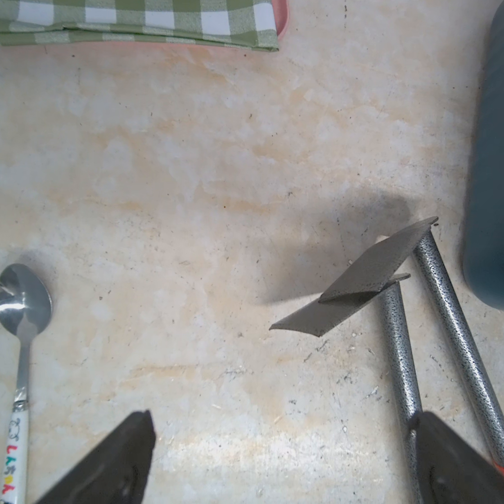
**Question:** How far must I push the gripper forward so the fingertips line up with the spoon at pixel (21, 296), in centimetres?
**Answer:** Close to 11.4 cm.

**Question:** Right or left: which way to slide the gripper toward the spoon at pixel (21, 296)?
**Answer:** Easy: left.

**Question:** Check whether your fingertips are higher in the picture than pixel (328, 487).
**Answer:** Yes.

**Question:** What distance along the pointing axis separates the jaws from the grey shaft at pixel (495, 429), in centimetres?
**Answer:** 11.2 cm more.

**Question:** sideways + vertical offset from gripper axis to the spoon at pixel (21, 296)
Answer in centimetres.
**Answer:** Go 17.7 cm left and 3.7 cm down.

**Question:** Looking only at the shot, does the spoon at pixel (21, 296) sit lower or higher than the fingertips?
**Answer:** The spoon at pixel (21, 296) is higher in the shot.

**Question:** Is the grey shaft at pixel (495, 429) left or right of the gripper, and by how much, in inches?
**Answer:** About 8.0 in right, I think.

